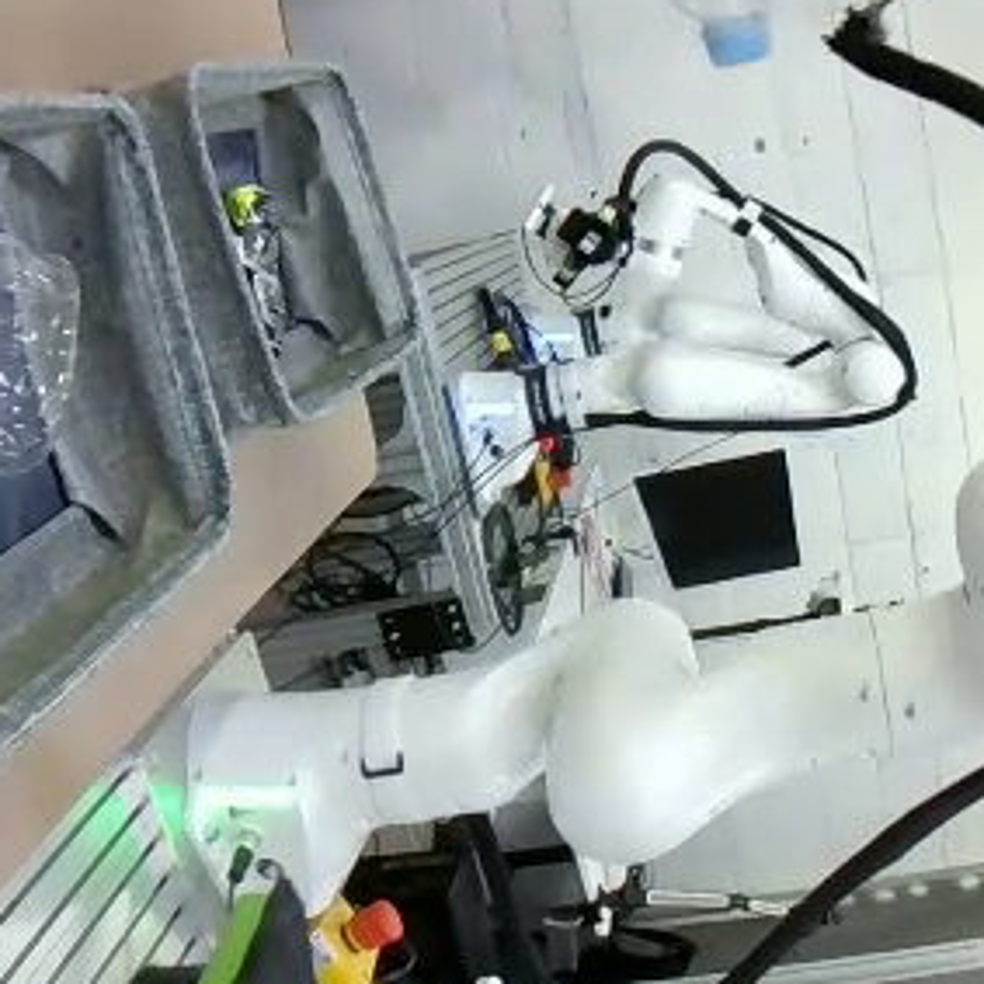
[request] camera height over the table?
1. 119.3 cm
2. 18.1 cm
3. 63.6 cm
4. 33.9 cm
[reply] 4
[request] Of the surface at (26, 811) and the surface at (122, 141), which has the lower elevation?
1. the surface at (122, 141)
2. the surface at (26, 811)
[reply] 2
